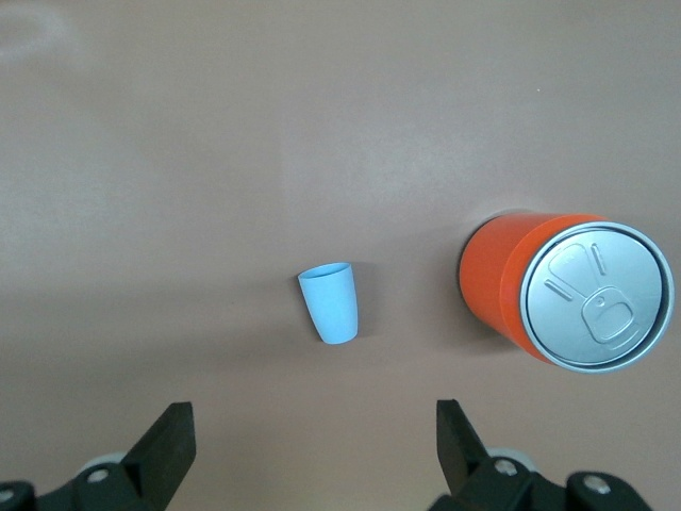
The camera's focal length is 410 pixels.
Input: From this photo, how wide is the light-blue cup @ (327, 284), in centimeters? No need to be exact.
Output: approx. 7 centimeters
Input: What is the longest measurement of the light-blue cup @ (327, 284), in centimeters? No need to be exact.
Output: approx. 12 centimeters
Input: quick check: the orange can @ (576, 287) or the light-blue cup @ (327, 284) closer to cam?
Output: the orange can
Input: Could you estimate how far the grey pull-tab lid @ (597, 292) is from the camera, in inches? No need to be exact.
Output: approx. 17 inches
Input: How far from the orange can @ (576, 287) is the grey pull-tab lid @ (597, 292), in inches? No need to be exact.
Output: approx. 1 inch
